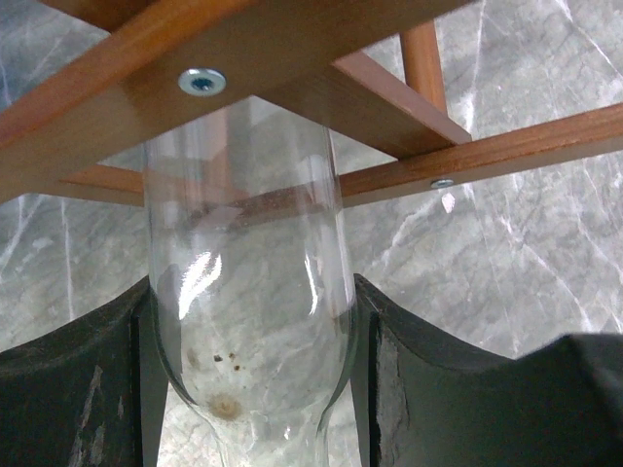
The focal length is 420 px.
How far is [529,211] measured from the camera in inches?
9.88

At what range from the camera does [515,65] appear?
266 millimetres

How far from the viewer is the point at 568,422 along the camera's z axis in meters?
0.042

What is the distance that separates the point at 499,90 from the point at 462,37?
0.040 m

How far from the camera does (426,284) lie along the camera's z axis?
0.232 m

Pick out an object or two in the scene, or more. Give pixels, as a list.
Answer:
- clear wine bottle [250, 264]

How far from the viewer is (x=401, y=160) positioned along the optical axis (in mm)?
146

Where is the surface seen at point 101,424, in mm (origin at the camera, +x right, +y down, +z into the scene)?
(-43, 39, 84)

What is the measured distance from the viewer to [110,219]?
20.6cm

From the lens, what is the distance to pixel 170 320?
0.365ft

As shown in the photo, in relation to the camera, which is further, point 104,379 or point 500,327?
point 500,327

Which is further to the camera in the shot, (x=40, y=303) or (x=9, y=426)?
(x=40, y=303)

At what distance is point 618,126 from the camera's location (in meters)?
0.118

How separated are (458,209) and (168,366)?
18.4 cm

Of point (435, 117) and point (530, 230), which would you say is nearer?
point (435, 117)

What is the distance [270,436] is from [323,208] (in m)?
0.066

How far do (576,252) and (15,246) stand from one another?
302 mm

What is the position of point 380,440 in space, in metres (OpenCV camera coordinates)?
(0.017, 0.052, 0.107)
